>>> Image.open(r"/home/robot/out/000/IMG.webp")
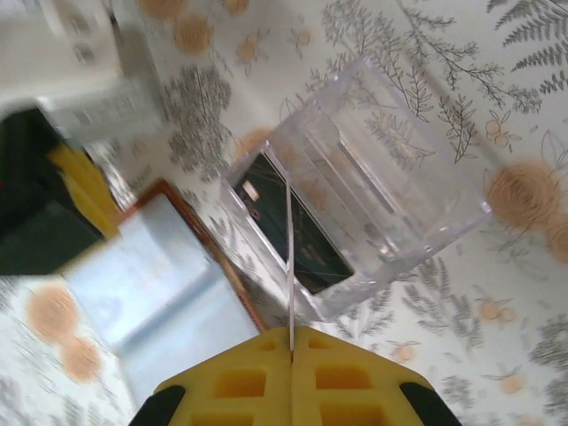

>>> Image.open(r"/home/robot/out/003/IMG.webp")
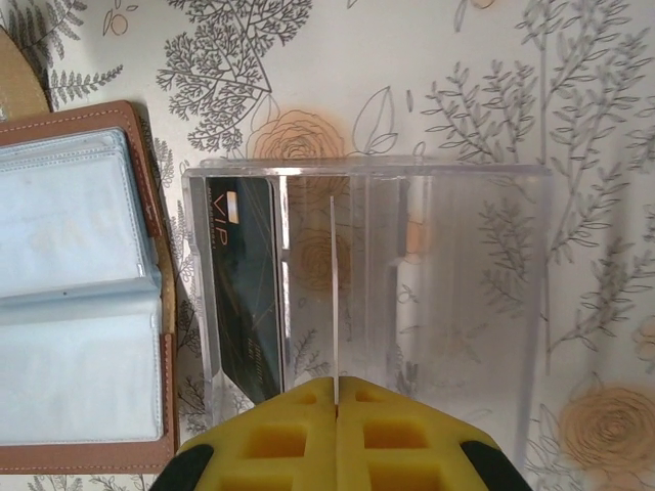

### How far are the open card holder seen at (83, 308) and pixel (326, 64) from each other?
roughly 147 mm

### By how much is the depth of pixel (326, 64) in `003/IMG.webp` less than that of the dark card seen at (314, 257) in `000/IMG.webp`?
47 mm

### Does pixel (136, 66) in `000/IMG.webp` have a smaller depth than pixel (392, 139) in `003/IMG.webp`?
yes

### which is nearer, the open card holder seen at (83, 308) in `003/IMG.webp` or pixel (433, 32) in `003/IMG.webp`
pixel (433, 32) in `003/IMG.webp`

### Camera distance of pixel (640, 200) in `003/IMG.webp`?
roughly 146 mm

